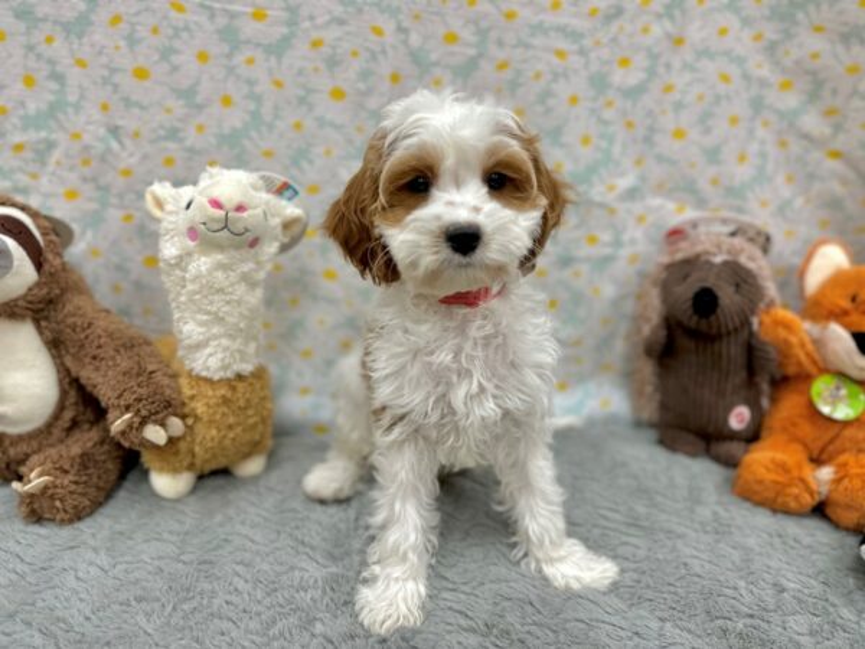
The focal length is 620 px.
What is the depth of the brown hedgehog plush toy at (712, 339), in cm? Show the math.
Edge pixels: (726, 216), (686, 454)
Real span ≈ 20.1 cm
Span in pixels = sqrt((726 - 686)^2 + (454 - 216)^2) = 241 px
Distance = focal length * real span / span in pixels = 620 * 20.1 / 241 = 51.7 cm
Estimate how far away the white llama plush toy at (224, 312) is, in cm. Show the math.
Edge pixels: (224, 168), (220, 470)
Real span ≈ 21.5 cm
Span in pixels = sqrt((224 - 220)^2 + (470 - 168)^2) = 302 px
Distance = focal length * real span / span in pixels = 620 * 21.5 / 302 = 44.1 cm
